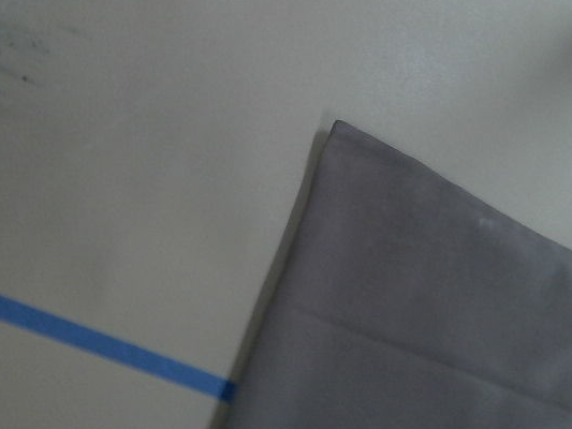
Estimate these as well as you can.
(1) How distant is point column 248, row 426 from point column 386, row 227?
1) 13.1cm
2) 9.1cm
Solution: 1)
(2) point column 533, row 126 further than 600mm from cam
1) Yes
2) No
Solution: 2)
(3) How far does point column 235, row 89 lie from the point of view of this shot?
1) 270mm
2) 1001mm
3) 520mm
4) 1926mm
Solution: 1)
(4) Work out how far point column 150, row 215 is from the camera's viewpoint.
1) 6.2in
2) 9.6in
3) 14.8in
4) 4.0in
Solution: 2)
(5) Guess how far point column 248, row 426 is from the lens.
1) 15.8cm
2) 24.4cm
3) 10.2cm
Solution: 2)
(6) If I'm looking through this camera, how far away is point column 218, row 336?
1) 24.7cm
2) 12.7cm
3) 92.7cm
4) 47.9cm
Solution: 1)
